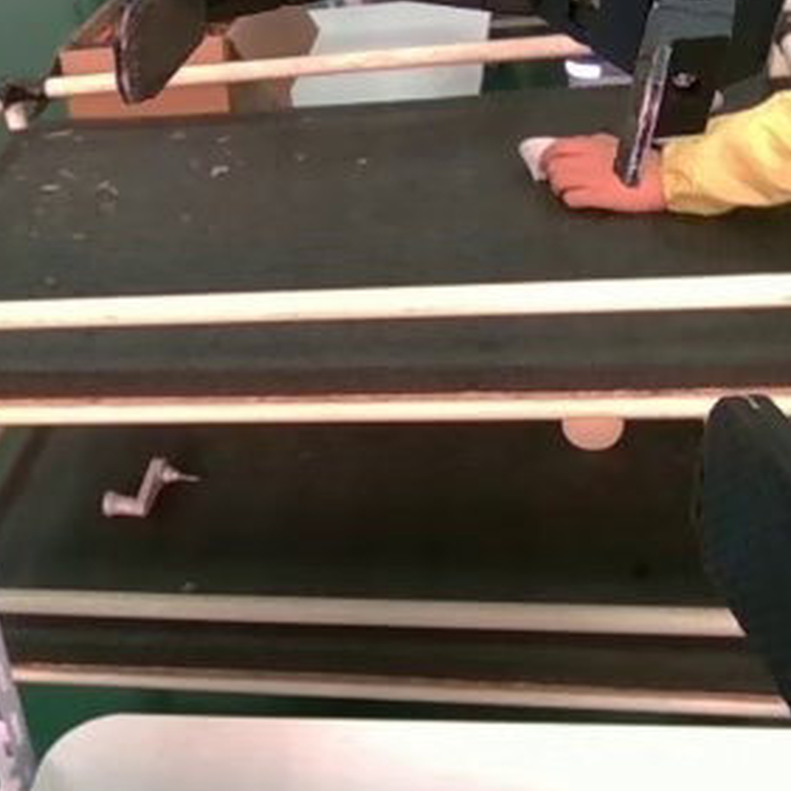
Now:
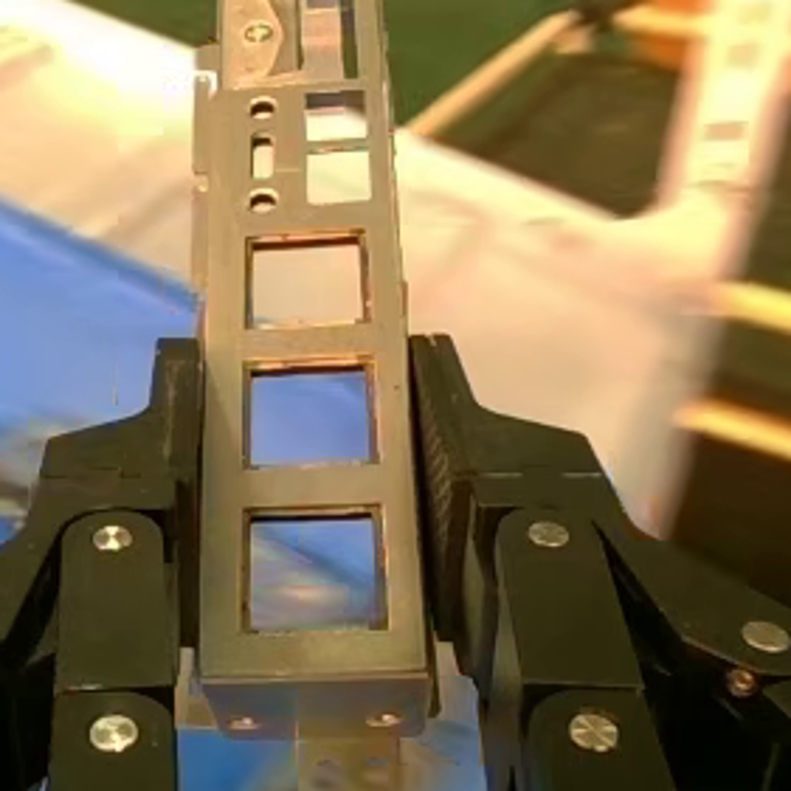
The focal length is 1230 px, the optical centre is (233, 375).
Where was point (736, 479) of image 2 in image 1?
[249, 448]
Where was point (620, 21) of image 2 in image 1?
[50, 90]
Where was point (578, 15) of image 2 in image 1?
[6, 96]
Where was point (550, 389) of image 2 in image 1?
out of view
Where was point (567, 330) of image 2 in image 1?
out of view
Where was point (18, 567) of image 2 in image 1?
on the gripper
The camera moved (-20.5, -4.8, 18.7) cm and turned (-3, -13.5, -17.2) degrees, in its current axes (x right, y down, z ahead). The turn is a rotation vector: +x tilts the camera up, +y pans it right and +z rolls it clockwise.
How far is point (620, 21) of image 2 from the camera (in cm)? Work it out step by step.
Match in image 1: (50, 90)
Lens distortion: small
Corrected for the turn = (50, 90) rotated by (3, 13.5, 17.2) degrees = (440, 23)
Disparity in x = 440 - 620 = -180 px
Pixels from centre = 440 - 233 = 207 px
Depth = (focal length · move right - pixels from centre · move ahead) / disparity = (1230 · (-20.5) - 207 · 18.7) / (-180) = (-25215 - 3870.9) / (-180) = -29085.9 / (-180) = 161.6 cm
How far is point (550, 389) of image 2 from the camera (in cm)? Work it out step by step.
Match in image 1: out of view, so can't triangulate
Depth ≈ 47.5 cm
